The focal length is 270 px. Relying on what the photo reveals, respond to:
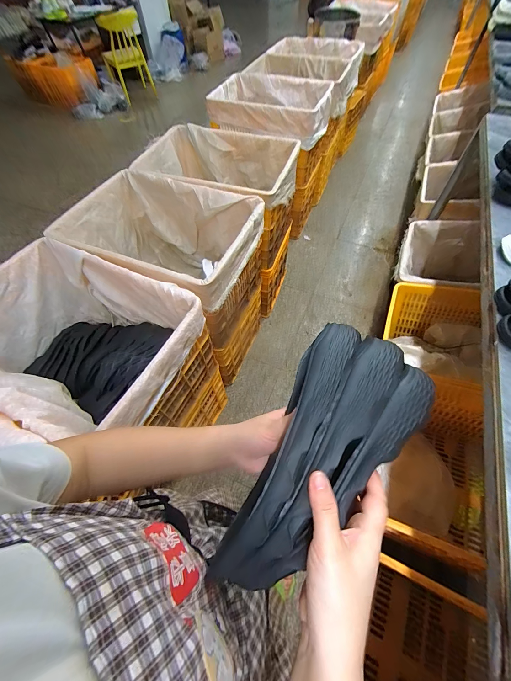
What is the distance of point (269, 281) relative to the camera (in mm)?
1482

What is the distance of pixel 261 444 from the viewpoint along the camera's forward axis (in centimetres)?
32.1

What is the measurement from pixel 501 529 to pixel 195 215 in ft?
4.16

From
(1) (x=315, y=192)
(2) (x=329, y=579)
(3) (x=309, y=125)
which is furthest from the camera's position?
(1) (x=315, y=192)

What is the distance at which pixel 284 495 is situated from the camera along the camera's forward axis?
0.775 feet

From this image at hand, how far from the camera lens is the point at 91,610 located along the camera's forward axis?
164 mm

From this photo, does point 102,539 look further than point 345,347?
No

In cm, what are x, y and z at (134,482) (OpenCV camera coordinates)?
(-15.4, 18.0, 33.6)

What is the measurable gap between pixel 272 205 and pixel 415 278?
2.309 ft

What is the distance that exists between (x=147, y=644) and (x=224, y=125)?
2.20 m

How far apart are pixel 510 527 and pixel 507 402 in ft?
0.61

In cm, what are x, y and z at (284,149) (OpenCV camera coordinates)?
(13.7, -91.9, 127.4)

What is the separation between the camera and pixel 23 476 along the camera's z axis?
230mm

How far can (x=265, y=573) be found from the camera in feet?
0.81

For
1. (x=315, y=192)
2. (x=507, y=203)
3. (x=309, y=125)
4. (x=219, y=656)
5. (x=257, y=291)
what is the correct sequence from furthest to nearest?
(x=315, y=192)
(x=309, y=125)
(x=257, y=291)
(x=507, y=203)
(x=219, y=656)

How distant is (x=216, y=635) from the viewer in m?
0.24

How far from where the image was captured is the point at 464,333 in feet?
3.89

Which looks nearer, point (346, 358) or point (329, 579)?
point (329, 579)

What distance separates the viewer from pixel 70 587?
0.17 meters

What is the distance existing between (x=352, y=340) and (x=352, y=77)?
2787mm

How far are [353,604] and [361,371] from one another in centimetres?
17.5

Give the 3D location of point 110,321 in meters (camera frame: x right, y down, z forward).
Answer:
(-0.604, -0.079, 1.107)

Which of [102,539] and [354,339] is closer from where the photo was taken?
[102,539]
